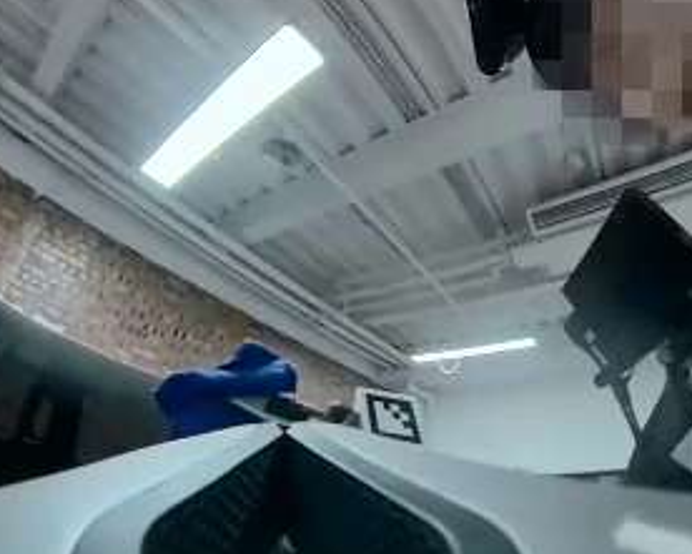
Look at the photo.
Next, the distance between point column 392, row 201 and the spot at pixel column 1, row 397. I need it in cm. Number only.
253
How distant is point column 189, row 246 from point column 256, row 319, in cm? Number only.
94
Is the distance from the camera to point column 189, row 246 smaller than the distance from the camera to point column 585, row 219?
No.
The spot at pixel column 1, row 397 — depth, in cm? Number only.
26
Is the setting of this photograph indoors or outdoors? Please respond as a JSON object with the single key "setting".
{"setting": "indoors"}
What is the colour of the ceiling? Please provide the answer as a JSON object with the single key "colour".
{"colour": "white"}
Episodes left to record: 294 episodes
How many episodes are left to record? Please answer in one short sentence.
There are 294 episodes left to record.
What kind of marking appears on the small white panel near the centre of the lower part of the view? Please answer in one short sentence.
The panel bears a black and white square marker with a blocky pattern.
